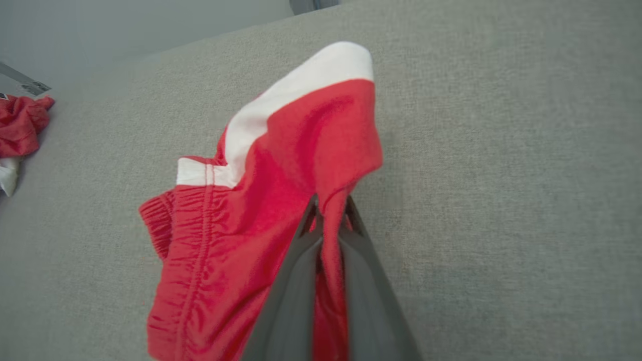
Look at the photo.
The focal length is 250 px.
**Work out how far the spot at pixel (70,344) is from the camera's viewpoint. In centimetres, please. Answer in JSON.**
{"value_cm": 19.6}

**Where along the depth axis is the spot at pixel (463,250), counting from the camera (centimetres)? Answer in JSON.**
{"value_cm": 13.6}

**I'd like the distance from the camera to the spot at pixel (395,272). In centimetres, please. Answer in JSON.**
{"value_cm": 14.2}

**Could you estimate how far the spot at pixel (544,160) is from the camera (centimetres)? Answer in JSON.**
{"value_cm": 14.0}

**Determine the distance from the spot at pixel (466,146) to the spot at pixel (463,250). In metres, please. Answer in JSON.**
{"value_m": 0.064}

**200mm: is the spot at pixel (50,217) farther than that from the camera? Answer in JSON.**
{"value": true}

